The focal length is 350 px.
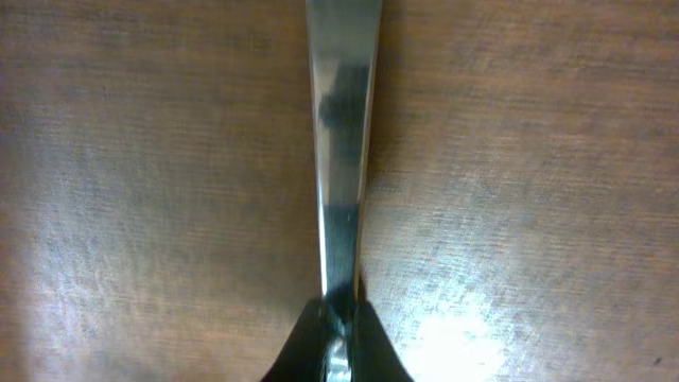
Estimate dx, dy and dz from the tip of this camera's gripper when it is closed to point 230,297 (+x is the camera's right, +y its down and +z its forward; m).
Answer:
(-0.030, -0.004, 0.004)

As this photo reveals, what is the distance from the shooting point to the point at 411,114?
0.274 feet

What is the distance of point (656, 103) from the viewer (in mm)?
80

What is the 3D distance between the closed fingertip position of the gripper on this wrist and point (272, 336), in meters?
0.022

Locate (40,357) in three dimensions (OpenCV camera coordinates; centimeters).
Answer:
(-9.3, 5.3, 10.7)

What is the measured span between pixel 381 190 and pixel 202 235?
5.0 cm

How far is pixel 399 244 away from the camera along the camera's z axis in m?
0.092

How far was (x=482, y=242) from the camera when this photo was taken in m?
0.091

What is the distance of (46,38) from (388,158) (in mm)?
87

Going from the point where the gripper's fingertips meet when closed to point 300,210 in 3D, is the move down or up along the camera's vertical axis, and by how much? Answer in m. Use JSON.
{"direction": "up", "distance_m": 0.029}

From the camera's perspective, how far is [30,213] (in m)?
0.094

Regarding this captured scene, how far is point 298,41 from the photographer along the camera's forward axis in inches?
3.18

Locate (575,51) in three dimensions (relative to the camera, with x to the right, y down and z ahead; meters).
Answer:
(0.054, -0.031, 0.078)

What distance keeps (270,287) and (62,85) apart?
7.4 centimetres

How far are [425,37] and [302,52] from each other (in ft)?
0.094

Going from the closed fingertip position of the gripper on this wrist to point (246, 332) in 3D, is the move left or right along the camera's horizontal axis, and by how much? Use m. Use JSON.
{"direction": "left", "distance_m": 0.026}

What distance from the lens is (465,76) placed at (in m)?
0.080

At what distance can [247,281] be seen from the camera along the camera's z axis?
0.318 feet

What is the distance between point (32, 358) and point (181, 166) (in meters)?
0.083

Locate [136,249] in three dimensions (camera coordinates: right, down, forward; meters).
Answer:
(-0.056, 0.017, 0.096)

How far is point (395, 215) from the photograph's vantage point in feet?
0.296

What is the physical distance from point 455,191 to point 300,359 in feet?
0.177
